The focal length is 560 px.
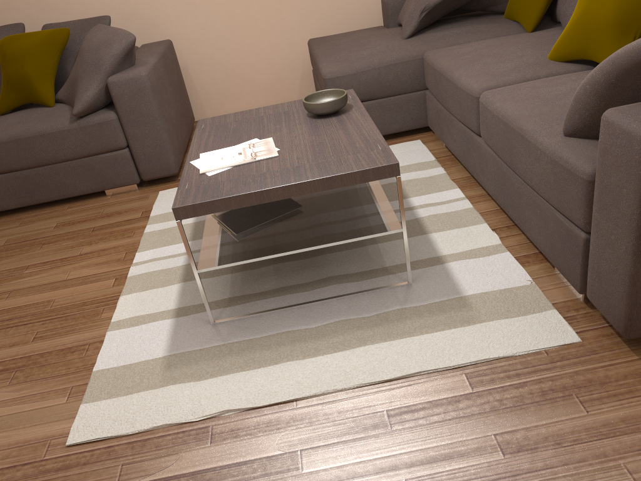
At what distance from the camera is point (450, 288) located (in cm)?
225

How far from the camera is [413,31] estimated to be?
3.73m

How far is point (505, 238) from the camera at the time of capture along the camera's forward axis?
99.0 inches

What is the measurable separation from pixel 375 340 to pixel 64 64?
329 cm

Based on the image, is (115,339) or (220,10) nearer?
(115,339)

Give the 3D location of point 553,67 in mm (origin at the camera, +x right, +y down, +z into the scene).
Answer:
(1138, -844, 2717)

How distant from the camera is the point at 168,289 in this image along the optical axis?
262 centimetres

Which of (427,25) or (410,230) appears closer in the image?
(410,230)

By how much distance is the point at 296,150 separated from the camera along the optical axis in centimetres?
234

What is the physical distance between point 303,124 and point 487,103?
850 mm

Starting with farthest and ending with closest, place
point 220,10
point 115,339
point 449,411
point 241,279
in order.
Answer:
point 220,10
point 241,279
point 115,339
point 449,411

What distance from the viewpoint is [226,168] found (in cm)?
229

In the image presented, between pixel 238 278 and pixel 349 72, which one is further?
pixel 349 72

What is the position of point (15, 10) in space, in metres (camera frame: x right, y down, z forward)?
(-2.46, -1.85, 4.48)

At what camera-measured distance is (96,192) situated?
3.91 meters

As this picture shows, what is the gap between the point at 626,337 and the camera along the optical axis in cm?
177

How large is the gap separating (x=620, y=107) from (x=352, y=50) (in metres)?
2.43

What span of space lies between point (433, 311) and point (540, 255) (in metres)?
0.58

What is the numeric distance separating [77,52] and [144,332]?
2583 mm

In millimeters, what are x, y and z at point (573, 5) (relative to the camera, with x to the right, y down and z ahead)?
(1462, -1353, 3204)

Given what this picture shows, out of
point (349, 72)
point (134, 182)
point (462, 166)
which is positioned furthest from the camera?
point (134, 182)

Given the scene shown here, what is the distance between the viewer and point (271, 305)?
236 cm

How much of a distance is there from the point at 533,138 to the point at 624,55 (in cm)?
53
